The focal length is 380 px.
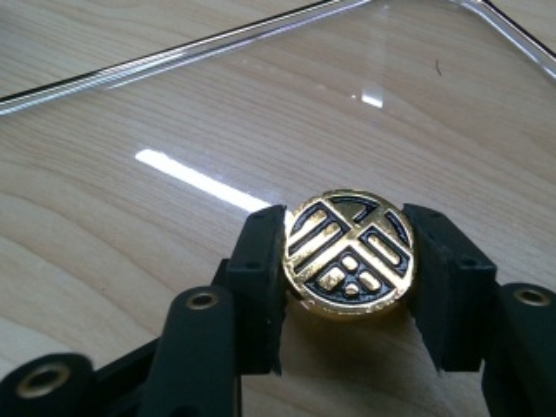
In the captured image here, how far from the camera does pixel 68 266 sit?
12.3 centimetres

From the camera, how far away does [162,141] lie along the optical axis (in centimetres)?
14.7

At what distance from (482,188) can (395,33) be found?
8.9 centimetres

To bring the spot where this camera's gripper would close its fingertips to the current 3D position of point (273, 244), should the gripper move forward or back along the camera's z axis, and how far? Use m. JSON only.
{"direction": "back", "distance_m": 0.031}

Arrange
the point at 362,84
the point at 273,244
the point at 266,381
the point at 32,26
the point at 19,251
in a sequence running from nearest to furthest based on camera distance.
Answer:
1. the point at 273,244
2. the point at 266,381
3. the point at 19,251
4. the point at 362,84
5. the point at 32,26

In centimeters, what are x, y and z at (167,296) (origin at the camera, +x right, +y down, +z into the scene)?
(-3.3, 2.6, 11.6)

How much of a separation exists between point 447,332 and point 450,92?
0.116 metres

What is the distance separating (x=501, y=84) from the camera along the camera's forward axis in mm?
151

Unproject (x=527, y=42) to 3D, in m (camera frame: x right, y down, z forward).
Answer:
(0.115, -0.077, 0.163)

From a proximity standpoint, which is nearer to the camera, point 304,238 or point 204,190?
point 304,238

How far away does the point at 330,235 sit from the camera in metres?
0.087

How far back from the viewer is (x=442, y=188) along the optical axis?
128 mm

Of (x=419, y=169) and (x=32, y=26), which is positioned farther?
(x=32, y=26)

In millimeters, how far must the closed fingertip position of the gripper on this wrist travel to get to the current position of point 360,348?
34

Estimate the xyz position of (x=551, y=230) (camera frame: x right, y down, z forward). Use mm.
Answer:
(91, 7, 117)

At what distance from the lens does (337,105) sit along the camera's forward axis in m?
0.151

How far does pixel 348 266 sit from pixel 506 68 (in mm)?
134

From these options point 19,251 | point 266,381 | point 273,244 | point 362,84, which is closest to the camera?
point 273,244

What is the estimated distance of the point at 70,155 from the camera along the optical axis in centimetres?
14.6

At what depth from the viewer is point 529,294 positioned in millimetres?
63

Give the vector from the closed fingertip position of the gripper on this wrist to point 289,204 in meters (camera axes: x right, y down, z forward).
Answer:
(-0.015, -0.008, 0.018)

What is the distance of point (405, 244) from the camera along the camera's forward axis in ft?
0.272

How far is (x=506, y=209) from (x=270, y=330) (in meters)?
0.097

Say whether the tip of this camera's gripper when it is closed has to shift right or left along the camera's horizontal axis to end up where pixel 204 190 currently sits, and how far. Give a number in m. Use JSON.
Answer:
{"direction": "left", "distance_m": 0.044}

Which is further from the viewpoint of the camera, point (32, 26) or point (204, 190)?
point (32, 26)

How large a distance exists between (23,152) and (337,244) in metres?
0.128

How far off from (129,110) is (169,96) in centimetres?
1.7
